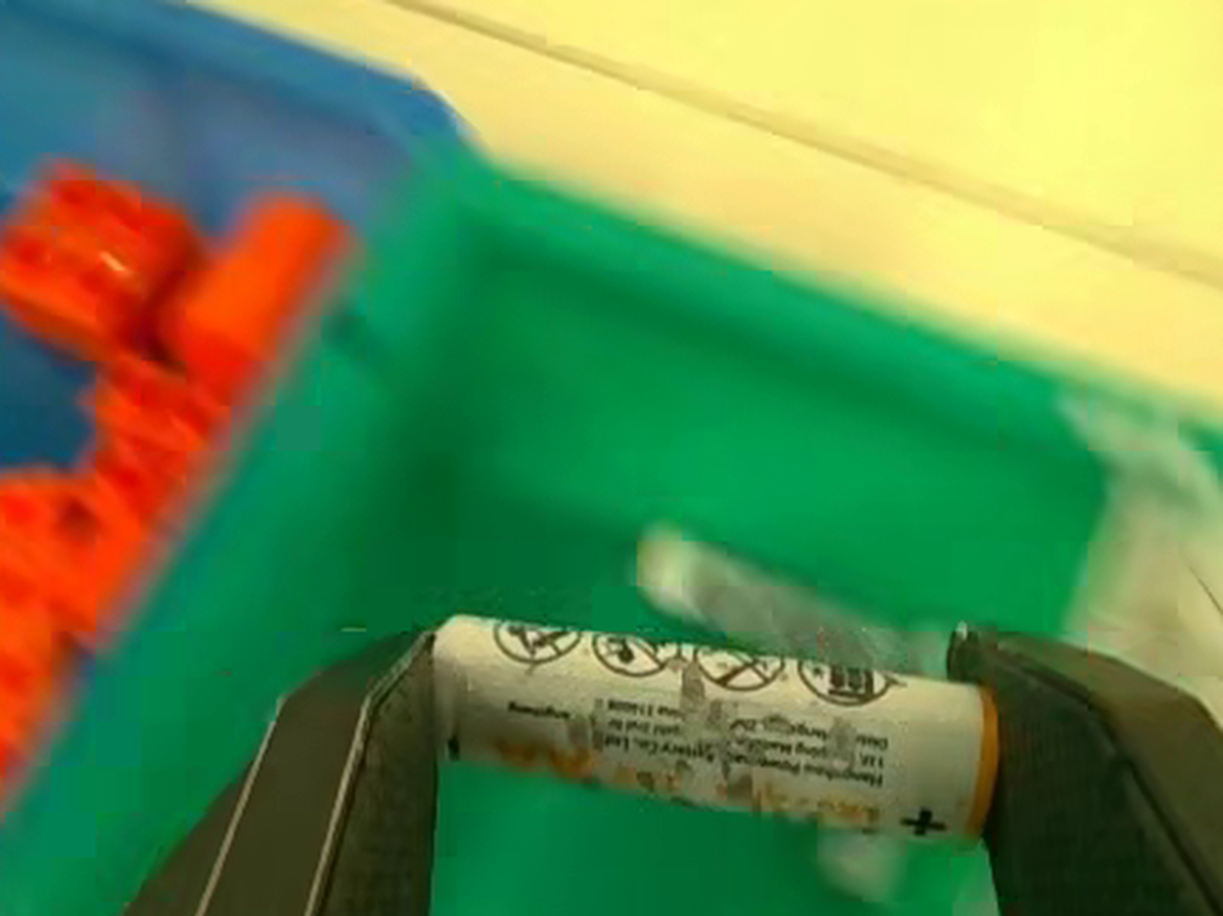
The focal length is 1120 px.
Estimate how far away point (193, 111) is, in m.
0.187
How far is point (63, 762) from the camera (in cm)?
12.2
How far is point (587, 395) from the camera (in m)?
0.170
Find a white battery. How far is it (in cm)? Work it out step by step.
Location: (711, 725)
Edges: (700, 805), (722, 651)
Apparent size = sqrt((722 - 700)**2 + (805 - 651)**2) = 156 px
Real size ~ 1.3 cm
Distance = focal length * real size / apparent size = 1120 * 1.3 / 156 = 9.3 cm
